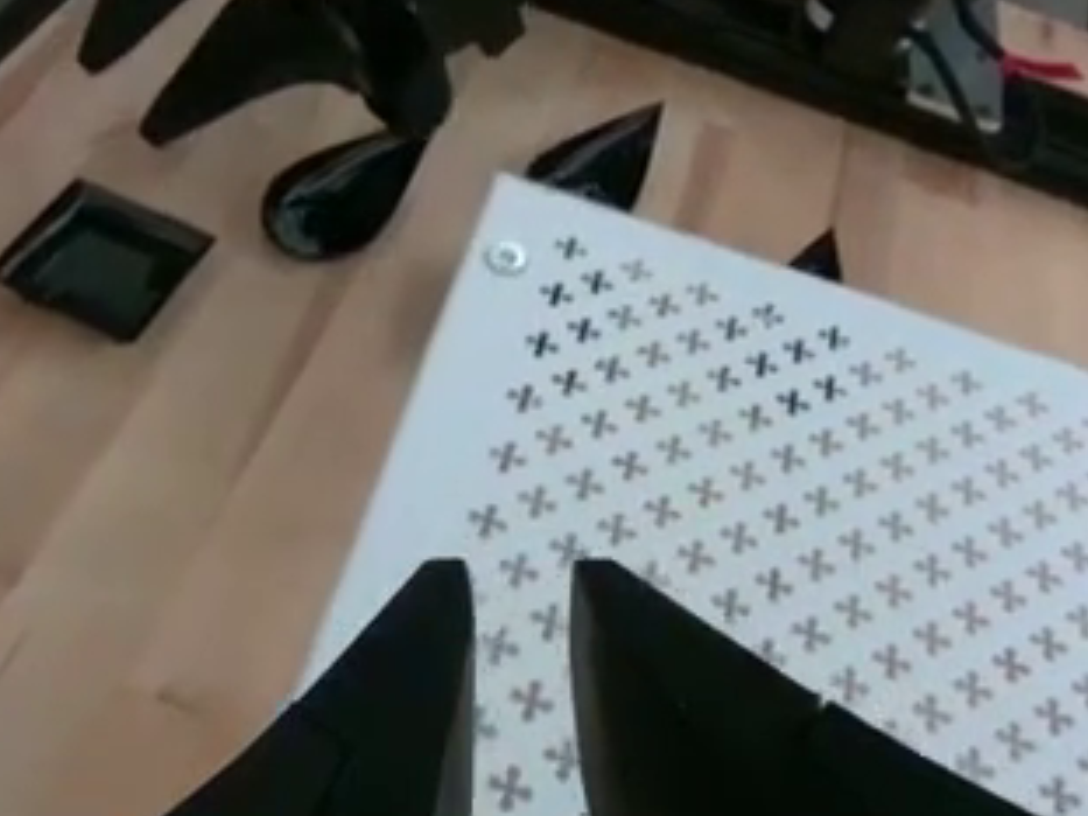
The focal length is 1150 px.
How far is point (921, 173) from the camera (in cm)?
57.0
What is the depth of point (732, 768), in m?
0.07
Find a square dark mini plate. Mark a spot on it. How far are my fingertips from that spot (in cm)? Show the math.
Where the fingertips would meet: at (550, 622), depth ≈ 10.9 cm
Square dark mini plate: at (99, 264), depth ≈ 42.6 cm
Forward = object depth - fingertip depth = 42.6 - 10.9 = 31.7 cm
Right of the fingertips ≈ -13.7 cm
Down from the fingertips ≈ -7.9 cm
Straight-line distance = √(forward² + right² + down²) = √(31.7² + (-13.7)² + (-7.9)²) = 35.4 cm
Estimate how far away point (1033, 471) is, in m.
0.25
